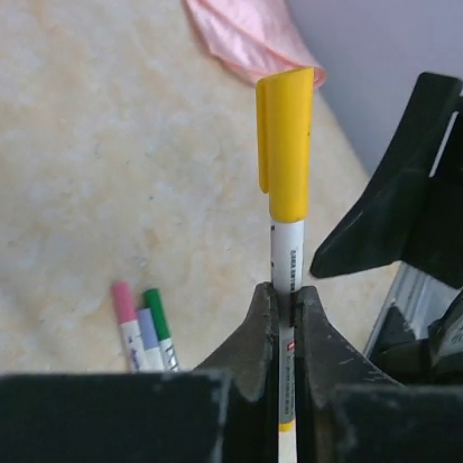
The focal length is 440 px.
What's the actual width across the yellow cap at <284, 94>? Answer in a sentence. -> It's about 1.3 cm across.
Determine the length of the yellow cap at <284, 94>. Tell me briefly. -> About 3.9 cm.
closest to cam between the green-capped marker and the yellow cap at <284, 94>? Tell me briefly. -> Closer: the yellow cap
